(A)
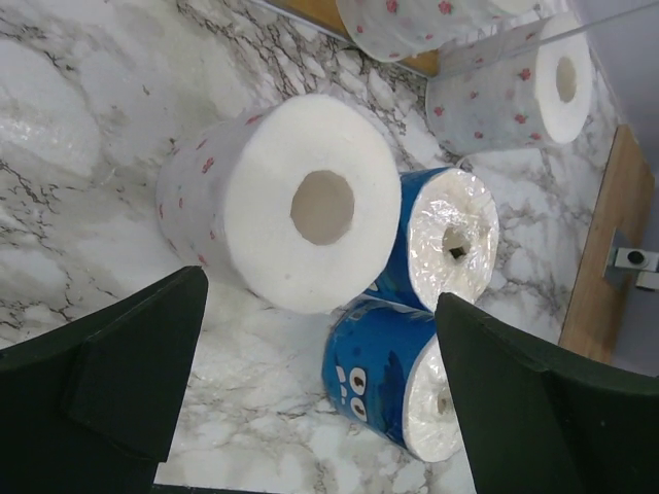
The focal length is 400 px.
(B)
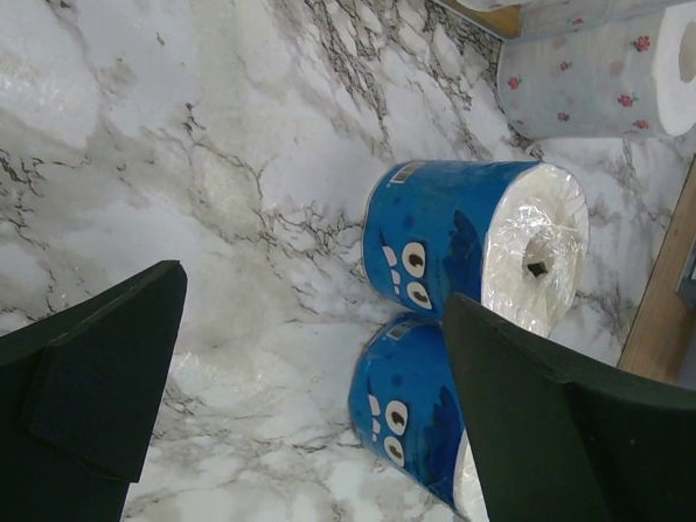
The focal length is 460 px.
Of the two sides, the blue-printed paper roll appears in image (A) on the right.
